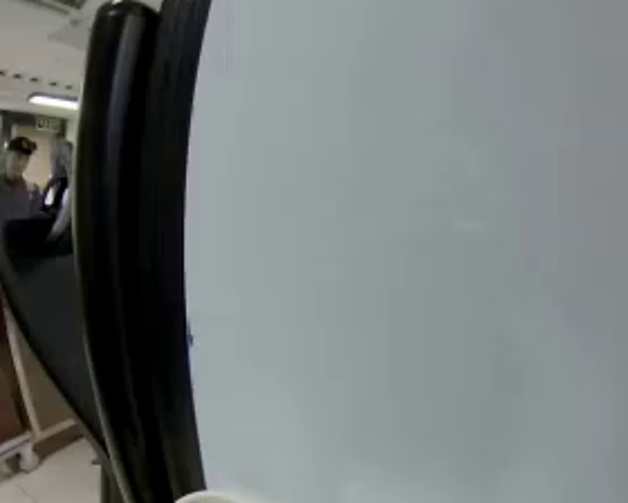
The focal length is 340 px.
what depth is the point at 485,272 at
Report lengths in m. 0.066m
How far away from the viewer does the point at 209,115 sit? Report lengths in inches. 4.2in
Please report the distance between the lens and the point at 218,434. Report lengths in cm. 10.8cm
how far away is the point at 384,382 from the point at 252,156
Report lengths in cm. 7.9cm
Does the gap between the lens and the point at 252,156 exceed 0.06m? yep
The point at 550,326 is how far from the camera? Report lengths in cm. 6.1cm
